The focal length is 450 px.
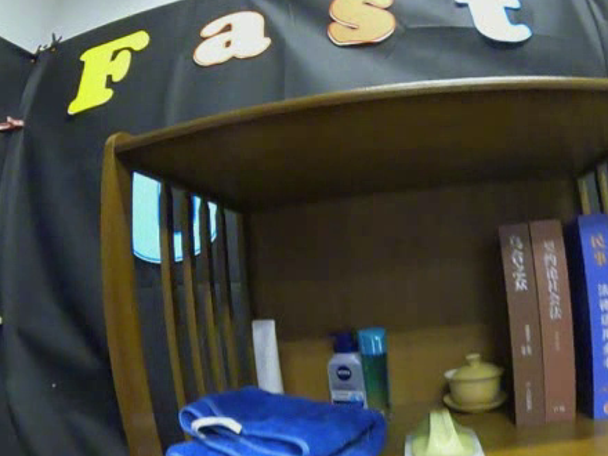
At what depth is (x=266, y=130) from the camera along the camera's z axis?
1.389 ft

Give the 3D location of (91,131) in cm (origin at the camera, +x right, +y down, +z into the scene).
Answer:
(-66.9, -36.9, 129.0)

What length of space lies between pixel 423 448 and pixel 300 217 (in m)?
0.467

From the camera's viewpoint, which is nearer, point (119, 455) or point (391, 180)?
point (391, 180)

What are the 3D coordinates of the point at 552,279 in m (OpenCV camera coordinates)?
(0.279, 0.059, 0.455)

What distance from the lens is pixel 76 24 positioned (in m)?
1.530

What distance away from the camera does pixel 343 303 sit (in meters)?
0.680

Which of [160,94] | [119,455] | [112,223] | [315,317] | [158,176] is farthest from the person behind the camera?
[160,94]

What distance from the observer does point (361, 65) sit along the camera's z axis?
1.156 metres

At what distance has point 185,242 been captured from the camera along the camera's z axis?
53.9 cm

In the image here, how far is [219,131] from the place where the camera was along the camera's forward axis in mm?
413

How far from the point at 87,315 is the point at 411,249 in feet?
3.018

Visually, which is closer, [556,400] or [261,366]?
[556,400]

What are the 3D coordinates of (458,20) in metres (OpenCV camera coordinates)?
(0.404, -0.724, 1.148)

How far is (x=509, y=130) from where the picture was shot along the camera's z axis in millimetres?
432

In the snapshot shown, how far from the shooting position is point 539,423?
0.422m

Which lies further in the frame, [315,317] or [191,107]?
[191,107]

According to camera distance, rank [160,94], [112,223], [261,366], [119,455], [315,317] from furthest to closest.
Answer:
1. [160,94]
2. [119,455]
3. [315,317]
4. [261,366]
5. [112,223]

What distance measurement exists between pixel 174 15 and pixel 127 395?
1.466m

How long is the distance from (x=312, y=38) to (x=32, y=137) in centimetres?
99.5

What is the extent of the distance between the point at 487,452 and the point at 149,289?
2.987ft

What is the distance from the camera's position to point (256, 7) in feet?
4.264

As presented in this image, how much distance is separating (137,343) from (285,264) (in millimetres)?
353
